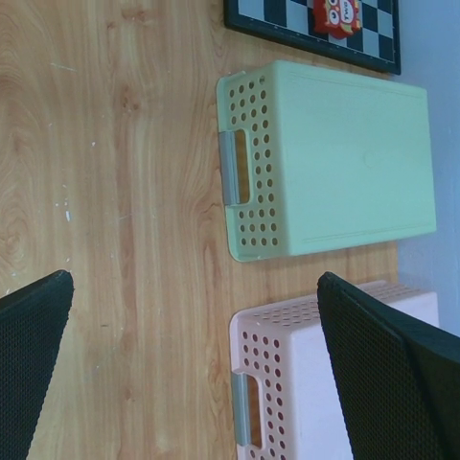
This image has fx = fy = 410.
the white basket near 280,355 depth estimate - 40.6 cm
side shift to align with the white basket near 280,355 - right by 7.5 cm
